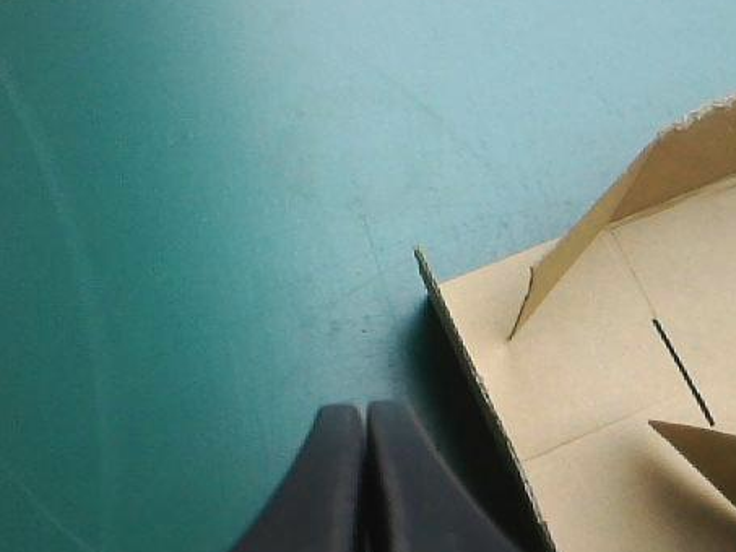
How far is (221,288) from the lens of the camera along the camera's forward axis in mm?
427

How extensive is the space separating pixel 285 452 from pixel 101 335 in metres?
0.11

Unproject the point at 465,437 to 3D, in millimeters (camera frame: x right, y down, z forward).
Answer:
(49, 82, 409)

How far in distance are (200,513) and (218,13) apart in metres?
0.29

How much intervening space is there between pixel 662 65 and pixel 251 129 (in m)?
0.25

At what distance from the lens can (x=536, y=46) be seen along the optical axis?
48.1 centimetres

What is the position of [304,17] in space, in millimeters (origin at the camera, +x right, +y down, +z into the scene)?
(-38, -157, 481)

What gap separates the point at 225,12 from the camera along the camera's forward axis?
0.48m

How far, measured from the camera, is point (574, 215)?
17.69 inches

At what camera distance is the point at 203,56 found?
0.47 metres

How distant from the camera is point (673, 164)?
406 mm

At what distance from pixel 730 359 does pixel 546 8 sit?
23.1cm

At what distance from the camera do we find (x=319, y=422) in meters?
0.11

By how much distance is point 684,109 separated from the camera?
1.547 ft

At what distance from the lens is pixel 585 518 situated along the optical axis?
39.9 centimetres

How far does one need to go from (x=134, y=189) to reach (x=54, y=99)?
2.92 inches

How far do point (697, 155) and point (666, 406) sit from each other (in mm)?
128

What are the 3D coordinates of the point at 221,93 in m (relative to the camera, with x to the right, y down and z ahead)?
(-0.085, -0.106, 0.463)
